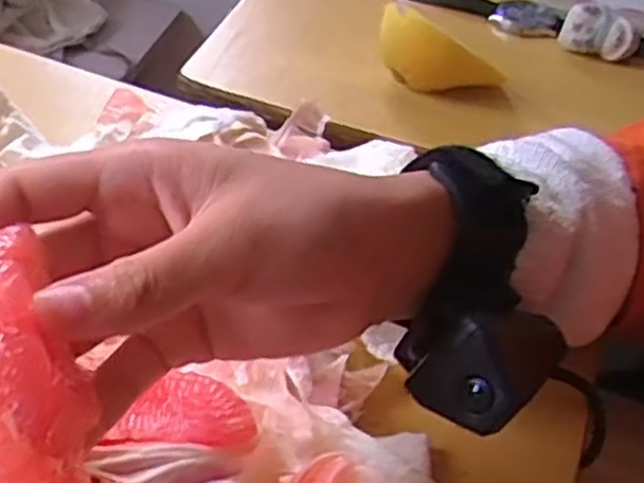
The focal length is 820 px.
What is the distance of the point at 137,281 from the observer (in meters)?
0.203

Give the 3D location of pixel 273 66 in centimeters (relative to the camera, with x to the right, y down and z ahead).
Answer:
(-3.0, -11.0, 50.7)

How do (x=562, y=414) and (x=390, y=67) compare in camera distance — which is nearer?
(x=562, y=414)

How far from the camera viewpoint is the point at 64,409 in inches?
7.50

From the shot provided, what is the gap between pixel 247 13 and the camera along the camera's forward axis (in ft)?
1.753

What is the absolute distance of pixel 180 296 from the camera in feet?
0.680

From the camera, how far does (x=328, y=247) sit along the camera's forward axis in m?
0.219

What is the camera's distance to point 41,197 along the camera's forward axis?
8.67 inches

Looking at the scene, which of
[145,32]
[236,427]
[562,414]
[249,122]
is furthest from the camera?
[145,32]

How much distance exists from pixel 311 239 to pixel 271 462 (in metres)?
0.108

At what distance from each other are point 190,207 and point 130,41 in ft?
3.213

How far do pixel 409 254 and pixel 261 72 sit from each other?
0.284 meters

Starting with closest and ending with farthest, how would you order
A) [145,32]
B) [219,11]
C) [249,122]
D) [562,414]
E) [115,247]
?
[115,247] → [562,414] → [249,122] → [145,32] → [219,11]

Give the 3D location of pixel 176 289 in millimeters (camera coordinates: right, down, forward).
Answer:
(-37, 12, 206)

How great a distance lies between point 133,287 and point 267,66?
325mm

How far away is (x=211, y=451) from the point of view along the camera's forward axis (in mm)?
265

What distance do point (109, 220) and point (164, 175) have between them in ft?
0.070

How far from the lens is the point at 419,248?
24.7 centimetres

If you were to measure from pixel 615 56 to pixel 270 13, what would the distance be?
227 millimetres

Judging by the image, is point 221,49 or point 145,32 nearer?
point 221,49

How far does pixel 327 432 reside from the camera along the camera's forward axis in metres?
0.294

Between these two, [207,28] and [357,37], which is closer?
[357,37]

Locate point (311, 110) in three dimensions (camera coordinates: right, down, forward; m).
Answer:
(-0.006, -0.072, 0.447)
